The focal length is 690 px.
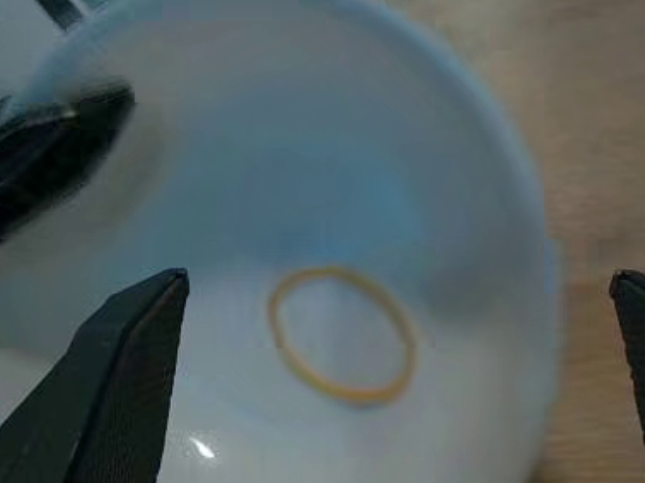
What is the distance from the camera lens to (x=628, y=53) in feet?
0.912

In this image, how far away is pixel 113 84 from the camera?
157 millimetres

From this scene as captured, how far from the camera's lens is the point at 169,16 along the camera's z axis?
14.1cm

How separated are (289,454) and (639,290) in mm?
99

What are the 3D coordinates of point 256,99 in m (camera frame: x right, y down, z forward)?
(-0.015, -0.032, 0.156)

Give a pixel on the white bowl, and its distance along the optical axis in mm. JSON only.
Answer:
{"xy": [290, 364], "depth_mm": 180}

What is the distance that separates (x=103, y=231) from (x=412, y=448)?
93 mm

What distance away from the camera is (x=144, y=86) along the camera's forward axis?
15.8 cm

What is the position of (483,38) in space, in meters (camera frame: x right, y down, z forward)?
(0.083, -0.105, 0.353)

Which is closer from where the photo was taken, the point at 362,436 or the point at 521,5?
the point at 362,436

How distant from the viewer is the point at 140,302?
93 millimetres

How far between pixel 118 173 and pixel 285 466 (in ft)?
0.271

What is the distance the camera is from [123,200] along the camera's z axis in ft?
0.583

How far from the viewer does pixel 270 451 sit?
172mm

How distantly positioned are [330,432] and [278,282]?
0.040 meters

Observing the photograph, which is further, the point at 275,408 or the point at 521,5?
the point at 521,5

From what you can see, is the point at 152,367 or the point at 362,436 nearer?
the point at 152,367

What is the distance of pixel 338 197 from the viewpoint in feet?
0.551
